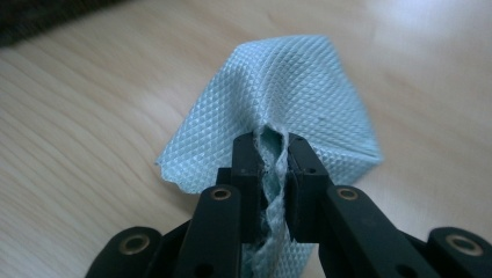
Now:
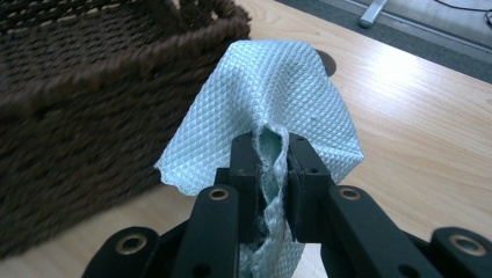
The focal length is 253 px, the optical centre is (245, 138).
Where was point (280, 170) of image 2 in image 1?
moved
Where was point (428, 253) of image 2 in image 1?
on the gripper
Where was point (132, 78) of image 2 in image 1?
out of view
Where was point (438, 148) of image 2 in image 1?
out of view
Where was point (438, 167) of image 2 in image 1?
out of view
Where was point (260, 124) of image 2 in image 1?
moved
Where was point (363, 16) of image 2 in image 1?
out of view
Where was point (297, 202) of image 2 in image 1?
on the gripper
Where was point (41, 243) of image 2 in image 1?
[31, 35]
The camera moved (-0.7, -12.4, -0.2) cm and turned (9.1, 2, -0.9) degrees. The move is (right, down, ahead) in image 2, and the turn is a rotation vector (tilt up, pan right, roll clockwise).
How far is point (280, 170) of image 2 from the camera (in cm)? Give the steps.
In image 1: it moved, so can't triangulate
Depth ≈ 8.5 cm
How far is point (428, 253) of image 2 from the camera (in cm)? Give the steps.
In image 1: it moves with the camera, so can't triangulate
Depth ≈ 5.9 cm
